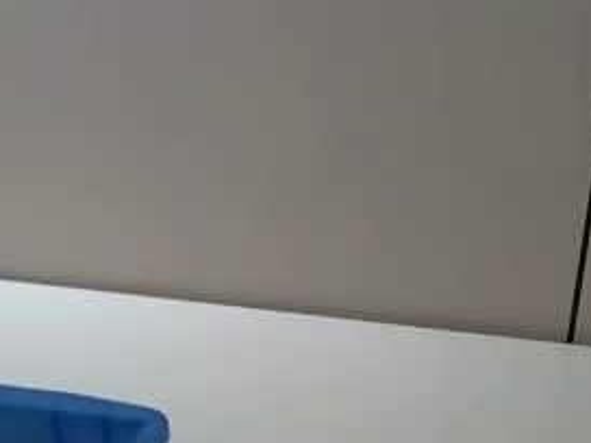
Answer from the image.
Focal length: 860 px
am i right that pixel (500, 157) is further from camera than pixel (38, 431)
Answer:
yes
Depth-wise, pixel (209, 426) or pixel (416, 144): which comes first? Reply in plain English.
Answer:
Pixel (209, 426), by the look of it.
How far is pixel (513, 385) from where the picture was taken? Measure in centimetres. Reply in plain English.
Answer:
Depth: 49.5 centimeters.
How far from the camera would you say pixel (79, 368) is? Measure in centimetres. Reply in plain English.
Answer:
I'd say 52.5 centimeters.
